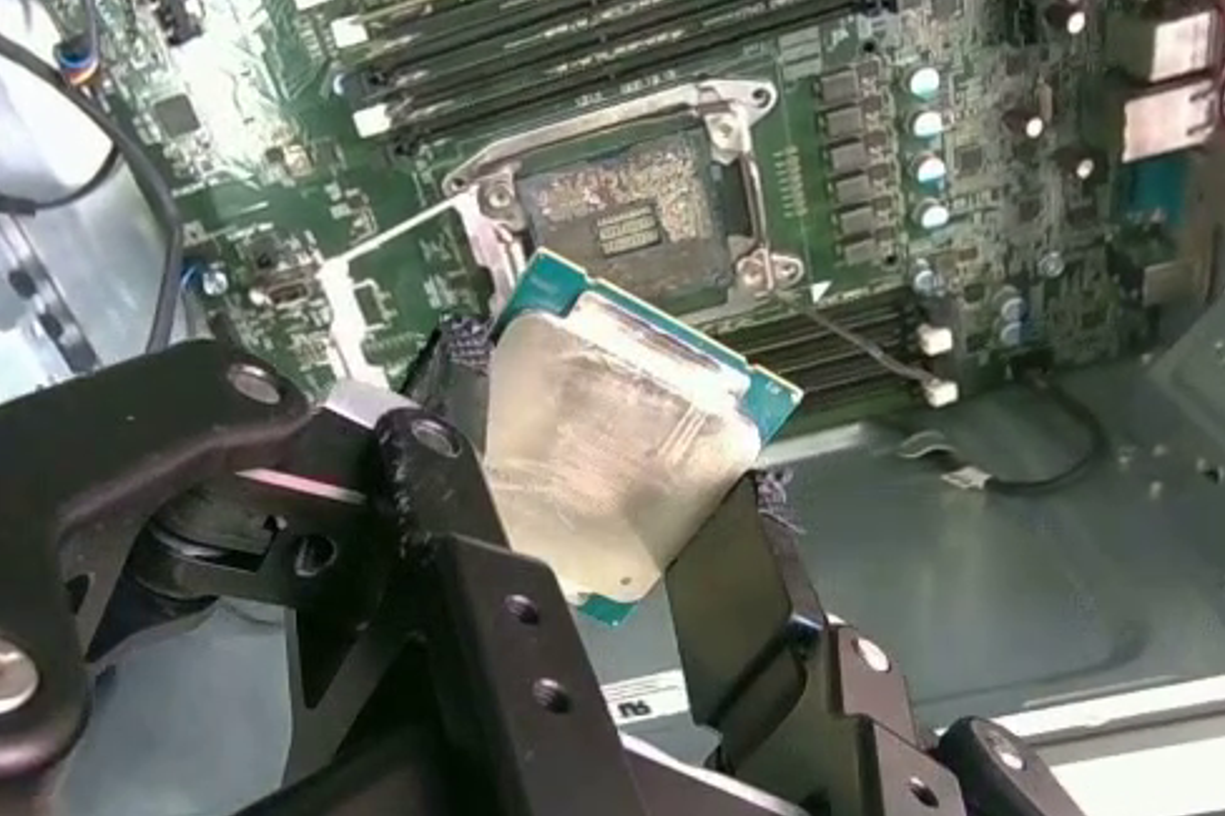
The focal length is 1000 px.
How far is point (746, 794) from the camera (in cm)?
9.2
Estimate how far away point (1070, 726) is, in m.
0.229
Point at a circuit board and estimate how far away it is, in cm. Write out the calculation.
Location: (769, 119)
Edge pixels: (164, 163), (1188, 163)
Size in pixels = 1188 - 164 = 1024 px
True size ~ 30.5 cm
Depth = focal length * true size / size in pixels = 1000 * 30.5 / 1024 = 29.8 cm
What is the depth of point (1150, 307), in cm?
32.4
